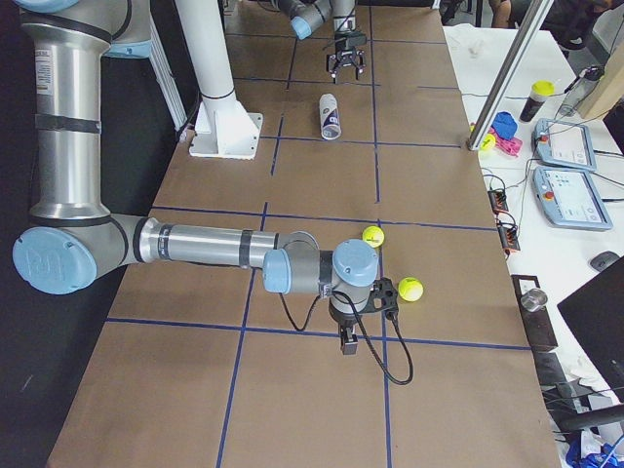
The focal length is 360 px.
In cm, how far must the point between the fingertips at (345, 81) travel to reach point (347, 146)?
24.5
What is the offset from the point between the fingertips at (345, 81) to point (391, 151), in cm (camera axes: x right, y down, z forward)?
19.1, 24.9, 7.8
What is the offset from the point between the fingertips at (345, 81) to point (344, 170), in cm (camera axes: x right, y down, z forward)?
-0.2, 33.3, 1.5
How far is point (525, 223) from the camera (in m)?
1.35
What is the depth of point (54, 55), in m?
0.53
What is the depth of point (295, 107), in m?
1.59
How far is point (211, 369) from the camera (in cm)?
95.8
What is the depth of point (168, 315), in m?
1.05
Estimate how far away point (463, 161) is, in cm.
140.2
